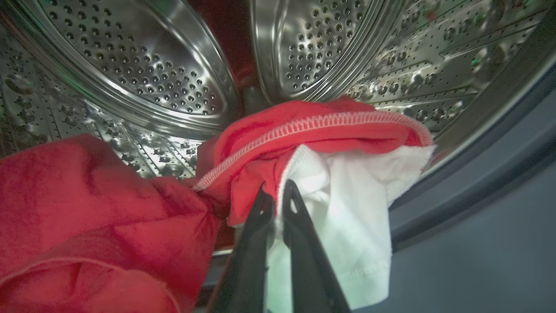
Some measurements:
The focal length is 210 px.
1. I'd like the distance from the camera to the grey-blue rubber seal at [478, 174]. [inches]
8.5 inches.
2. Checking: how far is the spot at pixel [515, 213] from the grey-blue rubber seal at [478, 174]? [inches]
1.9 inches.
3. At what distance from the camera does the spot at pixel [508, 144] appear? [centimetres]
19.5 centimetres.
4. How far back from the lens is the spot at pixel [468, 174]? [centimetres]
22.2 centimetres.
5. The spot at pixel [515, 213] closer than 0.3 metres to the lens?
Yes.
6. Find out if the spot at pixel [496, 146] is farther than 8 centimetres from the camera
Yes.
